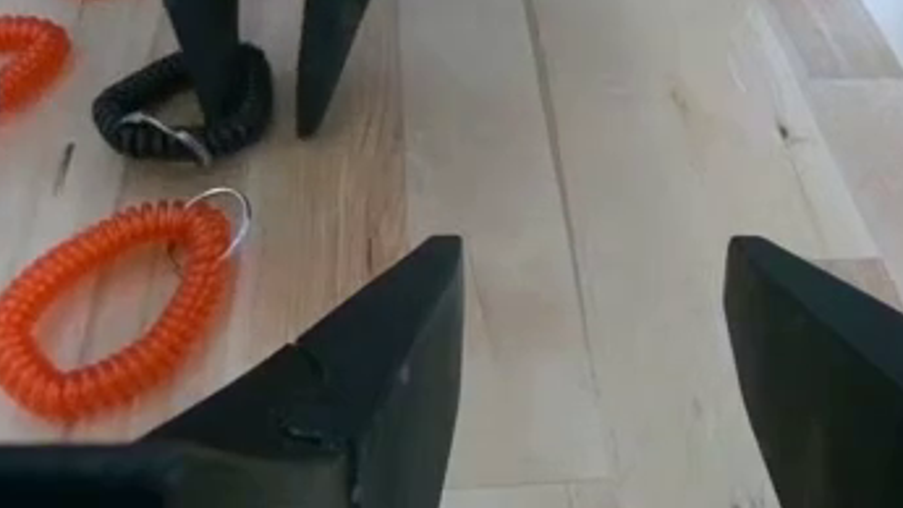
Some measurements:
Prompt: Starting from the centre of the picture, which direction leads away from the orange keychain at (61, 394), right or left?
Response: right

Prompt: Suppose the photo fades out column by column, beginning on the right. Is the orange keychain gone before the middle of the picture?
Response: no

